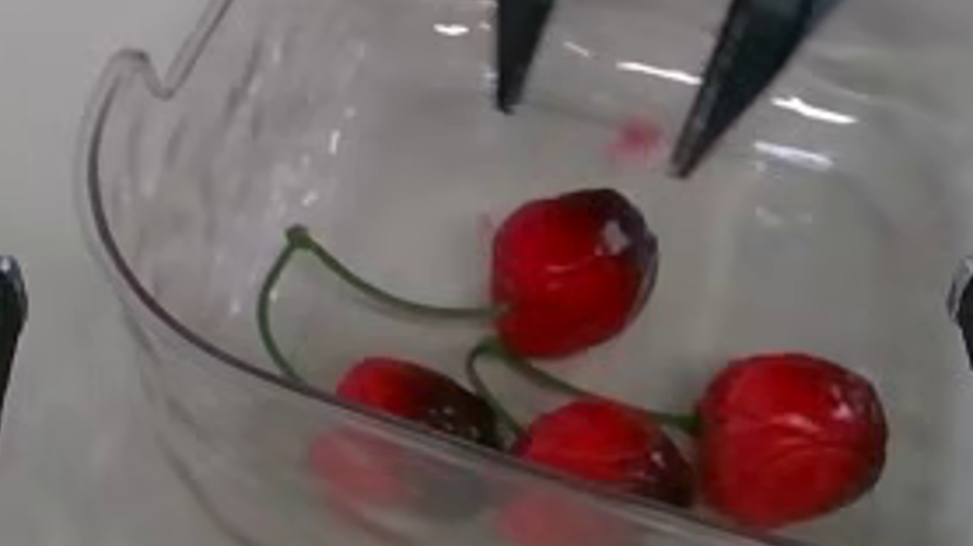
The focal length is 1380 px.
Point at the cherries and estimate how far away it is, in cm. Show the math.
Location: (575, 267)
Endpoints: (491, 274), (652, 274)
Span in pixels = 652 − 491 = 161 px
Actual span ≈ 2.8 cm
Depth = focal length × actual span ÷ span in pixels = 1380 × 2.8 ÷ 161 = 24.0 cm
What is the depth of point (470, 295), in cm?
26.4
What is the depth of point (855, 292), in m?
0.269
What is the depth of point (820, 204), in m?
0.281
